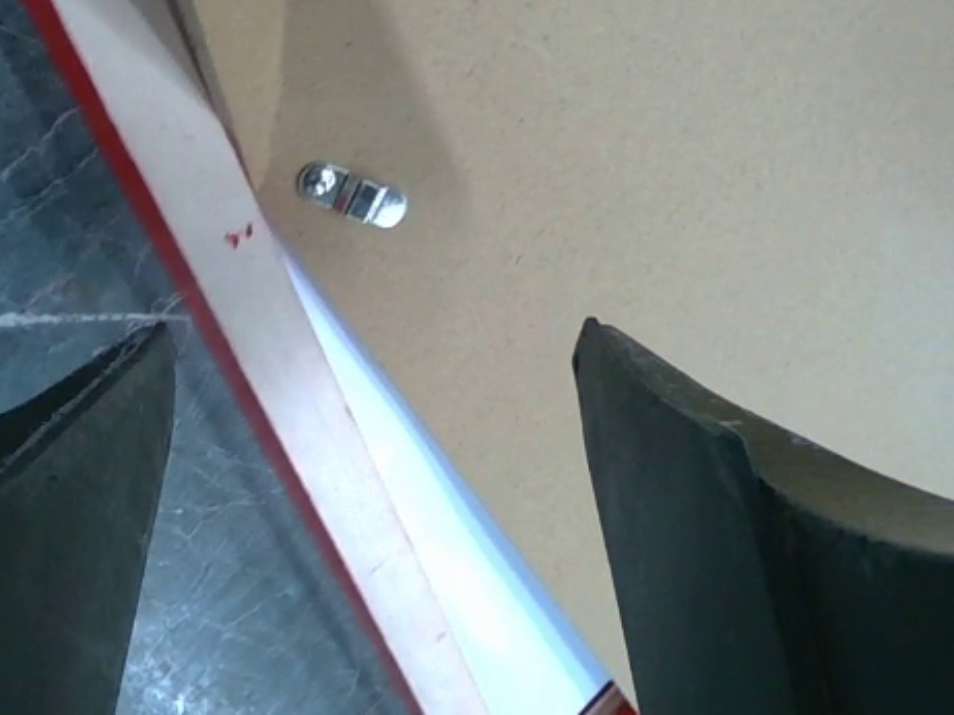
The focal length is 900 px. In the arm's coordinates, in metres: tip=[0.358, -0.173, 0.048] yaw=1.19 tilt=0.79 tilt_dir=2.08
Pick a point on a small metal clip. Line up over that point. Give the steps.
Small metal clip: at (370, 201)
Where the gripper would land: (303, 298)
Error right in the image ≈ 0.014 m
Error up in the image ≈ 0.017 m
Image right, in the arm's axes = (cos(yaw), sin(yaw)) = (cos(1.19), sin(1.19)) = (0.372, 0.928)
Image up, in the arm's axes = (-sin(yaw), cos(yaw)) = (-0.928, 0.372)
Move = error right * image right + error up * image up = 0.014 * (0.372, 0.928) + 0.017 * (-0.928, 0.372) = (-0.011, 0.019) m
Target = tip + move = (0.358, -0.173) + (-0.011, 0.019) = (0.347, -0.154) m
Length of the move = sqrt((-0.011)^2 + 0.019^2) = 0.022 m
Already lined up (within 0.02 m)? 0.022 >= 0.02, so no
